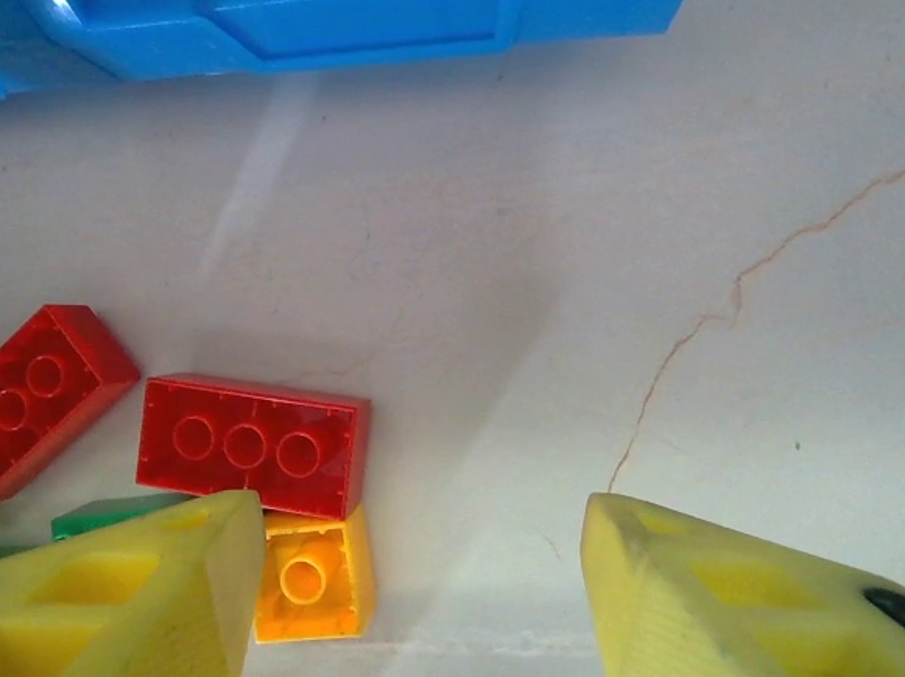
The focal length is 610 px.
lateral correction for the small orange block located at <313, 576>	3.1 cm to the left.
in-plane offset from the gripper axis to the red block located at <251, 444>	4.9 cm to the left, 4.2 cm down.
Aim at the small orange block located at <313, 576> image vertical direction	Down.
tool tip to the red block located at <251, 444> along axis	6.9 cm.
